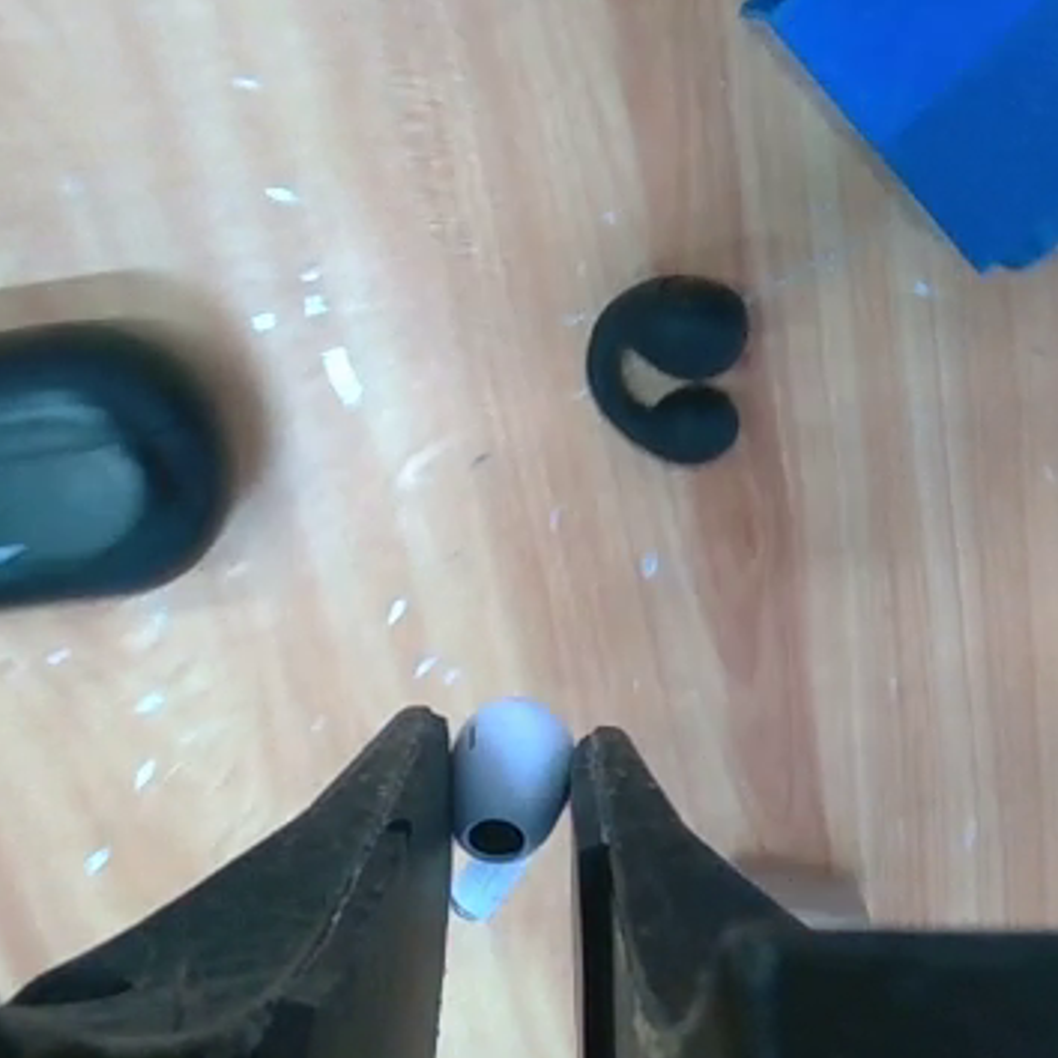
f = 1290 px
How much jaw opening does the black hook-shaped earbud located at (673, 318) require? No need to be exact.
2 centimetres
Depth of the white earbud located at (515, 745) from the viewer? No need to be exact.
14 centimetres
